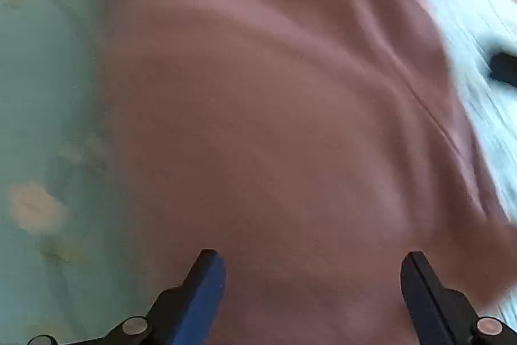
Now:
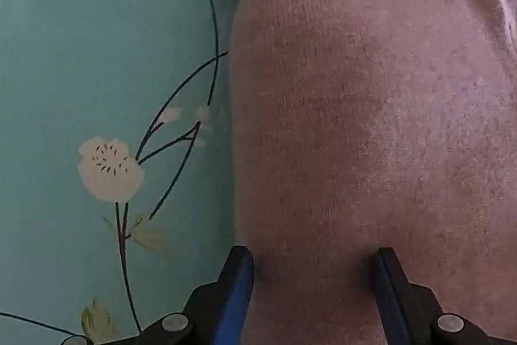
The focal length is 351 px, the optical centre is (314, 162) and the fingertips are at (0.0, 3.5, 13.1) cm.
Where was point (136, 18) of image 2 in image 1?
[38, 79]
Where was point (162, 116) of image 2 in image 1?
[69, 157]
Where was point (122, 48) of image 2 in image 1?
[30, 107]
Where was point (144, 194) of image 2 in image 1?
[69, 224]
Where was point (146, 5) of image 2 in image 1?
[45, 66]
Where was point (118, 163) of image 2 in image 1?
[41, 202]
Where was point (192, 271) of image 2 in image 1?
[119, 283]
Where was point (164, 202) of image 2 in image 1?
[87, 229]
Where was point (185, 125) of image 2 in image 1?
[89, 162]
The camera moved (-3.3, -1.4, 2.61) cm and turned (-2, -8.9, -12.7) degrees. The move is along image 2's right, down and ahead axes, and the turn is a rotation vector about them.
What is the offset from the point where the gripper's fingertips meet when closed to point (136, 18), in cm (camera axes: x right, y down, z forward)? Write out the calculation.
Same point in image 1: (38, 79)
Lens distortion: too large to triangulate
Estimated depth ≈ 15.6 cm
Right of the camera ≈ -9.4 cm
Down from the camera ≈ -7.6 cm
From the fingertips = (right, down, depth) - fingertips = (-9.4, -7.6, 15.6) - (0.0, 3.5, 13.1) = (-9.4, -11.1, 2.5) cm
Is that point where the fingertips would close? no
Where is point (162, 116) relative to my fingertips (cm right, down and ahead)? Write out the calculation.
Same point in image 1: (69, 157)
Lens distortion: too large to triangulate
Estimated depth ≈ 15.4 cm
Right of the camera ≈ -7.2 cm
Down from the camera ≈ -2.2 cm
From the fingertips = (right, down, depth) - fingertips = (-7.2, -2.2, 15.4) - (0.0, 3.5, 13.1) = (-7.2, -5.7, 2.3) cm
Is that point where the fingertips would close? no
